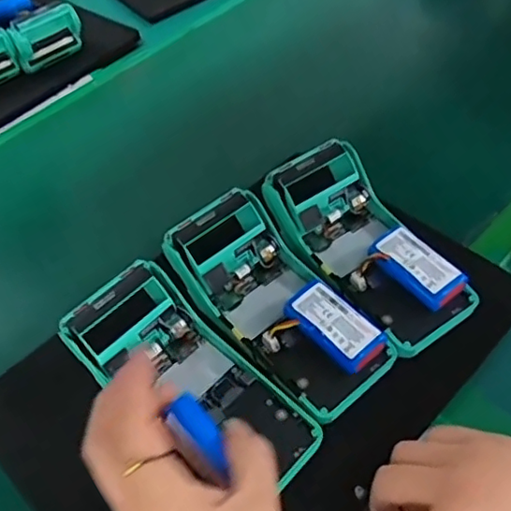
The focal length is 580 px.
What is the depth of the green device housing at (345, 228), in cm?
42.3
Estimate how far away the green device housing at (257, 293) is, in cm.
39.6
